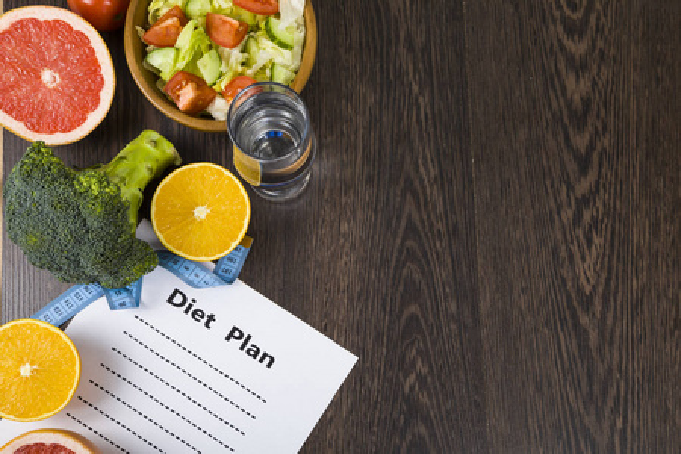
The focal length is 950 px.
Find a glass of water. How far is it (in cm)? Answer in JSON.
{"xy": [271, 139], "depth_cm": 76.0}
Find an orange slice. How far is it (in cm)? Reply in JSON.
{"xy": [200, 212], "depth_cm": 73.3}
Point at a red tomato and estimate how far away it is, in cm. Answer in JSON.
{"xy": [189, 93], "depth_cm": 71.7}
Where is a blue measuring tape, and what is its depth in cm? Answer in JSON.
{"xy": [135, 289], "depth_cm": 74.1}
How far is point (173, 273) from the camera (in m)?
0.753
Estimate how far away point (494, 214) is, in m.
0.768
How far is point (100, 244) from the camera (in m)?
0.690
